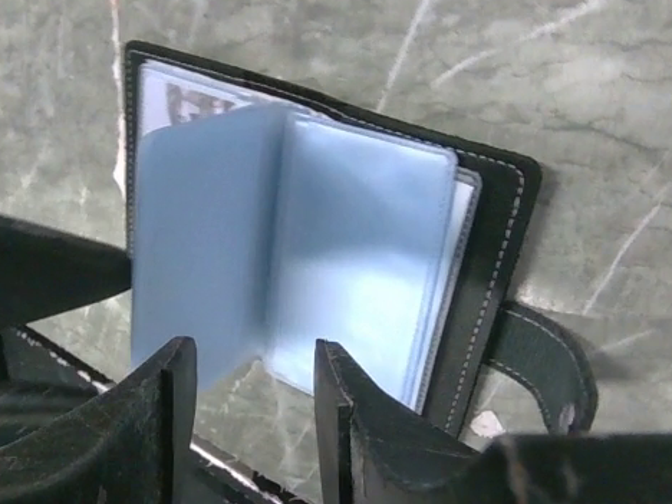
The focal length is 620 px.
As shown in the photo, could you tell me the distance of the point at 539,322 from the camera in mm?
173

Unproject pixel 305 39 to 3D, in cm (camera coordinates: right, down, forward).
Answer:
(-1.0, -6.5, 19.3)

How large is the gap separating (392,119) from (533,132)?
0.038 meters

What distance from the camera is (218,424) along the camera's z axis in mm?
272

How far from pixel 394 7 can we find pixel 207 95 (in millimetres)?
71

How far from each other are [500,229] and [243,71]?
0.325 ft

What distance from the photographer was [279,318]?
0.716ft

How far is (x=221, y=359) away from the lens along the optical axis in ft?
0.679

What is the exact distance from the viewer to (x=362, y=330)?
19.7cm

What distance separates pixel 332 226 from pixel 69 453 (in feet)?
0.410

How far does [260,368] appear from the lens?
0.801ft

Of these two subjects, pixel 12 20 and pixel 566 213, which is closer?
pixel 566 213

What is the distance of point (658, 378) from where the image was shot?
161mm

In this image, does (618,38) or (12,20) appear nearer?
(618,38)

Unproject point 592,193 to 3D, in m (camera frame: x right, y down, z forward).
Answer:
(0.062, -0.014, 0.158)

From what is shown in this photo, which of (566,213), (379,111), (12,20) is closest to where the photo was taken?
(566,213)

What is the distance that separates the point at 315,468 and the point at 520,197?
0.139 meters

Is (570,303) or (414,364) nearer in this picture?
(570,303)

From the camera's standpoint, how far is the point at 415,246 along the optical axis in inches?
7.08

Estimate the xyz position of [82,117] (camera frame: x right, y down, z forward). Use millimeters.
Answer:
(-113, -60, 269)

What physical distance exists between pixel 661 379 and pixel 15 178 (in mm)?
305

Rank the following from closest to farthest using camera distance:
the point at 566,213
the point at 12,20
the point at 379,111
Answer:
the point at 566,213 < the point at 379,111 < the point at 12,20

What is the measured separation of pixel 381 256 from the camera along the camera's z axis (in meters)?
0.186
